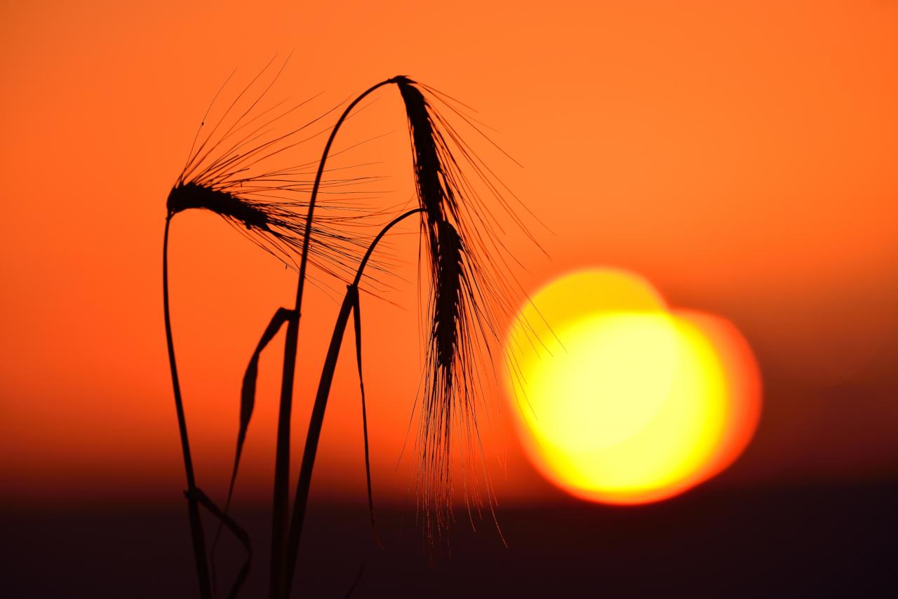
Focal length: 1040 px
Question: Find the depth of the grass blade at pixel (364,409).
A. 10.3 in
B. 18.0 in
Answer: B. 18.0 in

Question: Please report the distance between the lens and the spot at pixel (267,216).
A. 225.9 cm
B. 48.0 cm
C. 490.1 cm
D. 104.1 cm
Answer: B. 48.0 cm

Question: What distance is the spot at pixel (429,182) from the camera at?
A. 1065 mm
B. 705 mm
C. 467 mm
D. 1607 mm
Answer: C. 467 mm

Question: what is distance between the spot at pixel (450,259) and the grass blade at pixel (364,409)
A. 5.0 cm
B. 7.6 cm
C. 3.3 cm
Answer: B. 7.6 cm

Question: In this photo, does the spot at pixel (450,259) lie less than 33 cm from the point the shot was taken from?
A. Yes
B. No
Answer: B. No

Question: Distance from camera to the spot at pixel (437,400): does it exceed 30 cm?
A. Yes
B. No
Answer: A. Yes

